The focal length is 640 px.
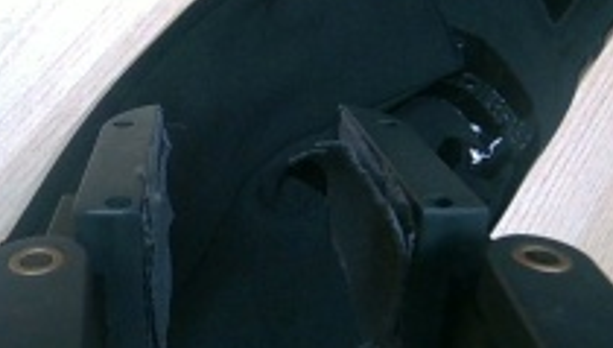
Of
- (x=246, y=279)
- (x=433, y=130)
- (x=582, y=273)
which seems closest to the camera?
(x=582, y=273)

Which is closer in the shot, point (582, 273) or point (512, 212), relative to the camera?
point (582, 273)

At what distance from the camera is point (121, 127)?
0.100 meters

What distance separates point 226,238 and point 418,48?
0.237 ft

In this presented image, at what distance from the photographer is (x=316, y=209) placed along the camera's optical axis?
0.151 meters

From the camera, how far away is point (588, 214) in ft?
0.656

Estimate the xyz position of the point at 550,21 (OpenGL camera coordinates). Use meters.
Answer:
(0.067, 0.042, -0.189)

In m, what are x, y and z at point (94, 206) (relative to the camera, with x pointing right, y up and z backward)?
(-0.027, -0.004, -0.077)

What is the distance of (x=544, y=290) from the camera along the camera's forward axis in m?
0.072

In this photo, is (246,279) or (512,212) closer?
(246,279)

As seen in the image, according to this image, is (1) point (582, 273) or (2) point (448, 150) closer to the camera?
(1) point (582, 273)

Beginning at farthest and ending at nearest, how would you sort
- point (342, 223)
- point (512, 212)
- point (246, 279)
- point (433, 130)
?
point (512, 212) → point (433, 130) → point (246, 279) → point (342, 223)

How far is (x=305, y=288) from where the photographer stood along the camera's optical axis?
0.146 m

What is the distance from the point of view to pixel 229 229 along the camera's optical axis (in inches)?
5.65

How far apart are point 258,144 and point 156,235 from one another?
0.070 meters

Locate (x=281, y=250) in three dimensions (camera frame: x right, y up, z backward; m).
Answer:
(-0.006, -0.017, -0.146)

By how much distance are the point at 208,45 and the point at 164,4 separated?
0.021 m

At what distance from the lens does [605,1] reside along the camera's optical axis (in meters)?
0.200

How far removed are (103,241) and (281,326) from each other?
0.242 feet

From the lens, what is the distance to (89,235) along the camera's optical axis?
0.249 ft

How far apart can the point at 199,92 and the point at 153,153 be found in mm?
63

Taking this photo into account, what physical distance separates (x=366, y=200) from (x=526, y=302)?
3.3 centimetres

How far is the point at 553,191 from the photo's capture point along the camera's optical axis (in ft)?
0.648
